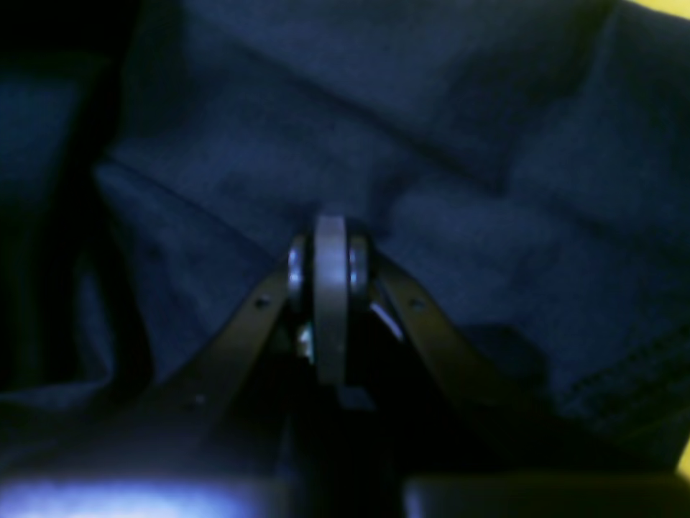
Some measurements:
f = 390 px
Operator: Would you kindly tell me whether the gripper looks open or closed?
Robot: The gripper looks closed or nearly closed.
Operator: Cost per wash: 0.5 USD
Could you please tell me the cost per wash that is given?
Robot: 0.5 USD
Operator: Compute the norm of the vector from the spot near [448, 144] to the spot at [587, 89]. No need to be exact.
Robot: 4 cm.
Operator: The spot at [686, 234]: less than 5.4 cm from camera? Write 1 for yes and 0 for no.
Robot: 0
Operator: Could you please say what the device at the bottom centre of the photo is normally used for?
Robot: Gripping and holding objects
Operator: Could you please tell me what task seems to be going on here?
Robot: Handling dark fabric
